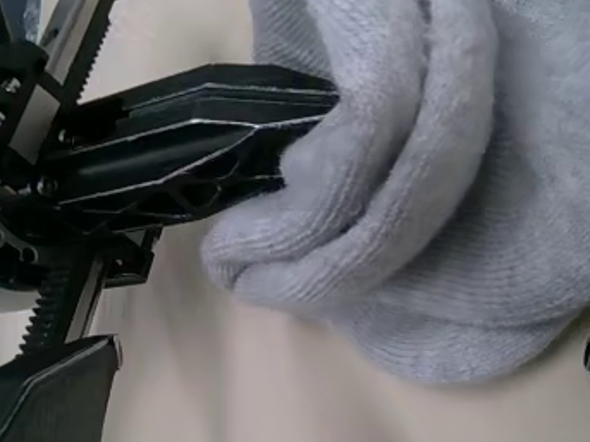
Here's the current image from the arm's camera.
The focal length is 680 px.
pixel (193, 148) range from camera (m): 0.135
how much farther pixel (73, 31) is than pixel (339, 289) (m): 0.060
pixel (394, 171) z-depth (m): 0.102
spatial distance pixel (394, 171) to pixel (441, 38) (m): 0.020
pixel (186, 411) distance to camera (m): 0.216
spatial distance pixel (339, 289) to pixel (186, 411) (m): 0.118
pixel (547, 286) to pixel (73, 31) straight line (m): 0.137
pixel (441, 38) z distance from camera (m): 0.100
